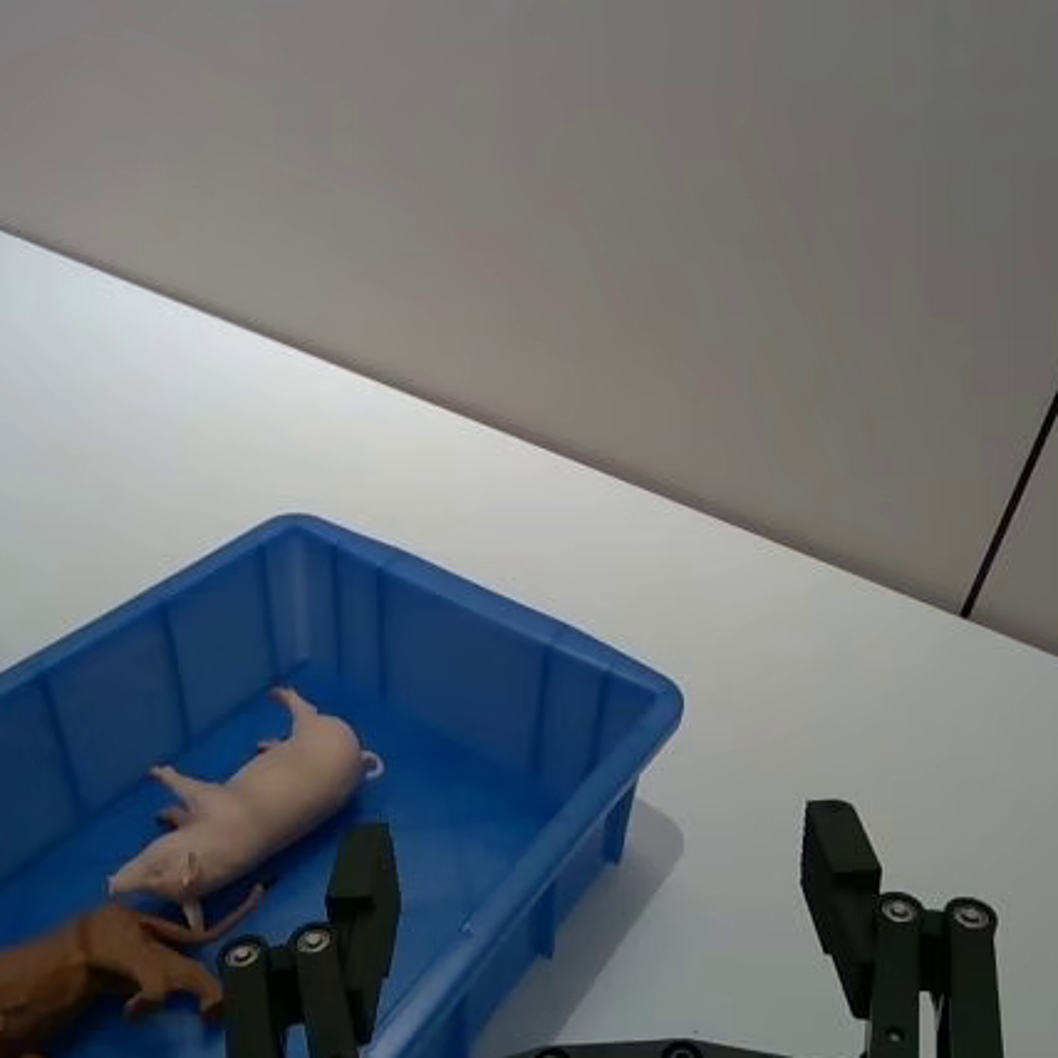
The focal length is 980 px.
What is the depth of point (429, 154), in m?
0.561
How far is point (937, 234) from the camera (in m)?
0.436
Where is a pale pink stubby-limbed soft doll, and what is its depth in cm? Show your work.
Location: (236, 823)
Endpoints: (127, 891), (330, 716)
Size in the image = sqrt((330 - 127)**2 + (891 - 716)**2) = 268 px
Actual size ~ 8.6 cm
Distance from the camera = focal length * actual size / size in the image = 980 * 8.6 / 268 = 31.4 cm
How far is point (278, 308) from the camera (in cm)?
67.1
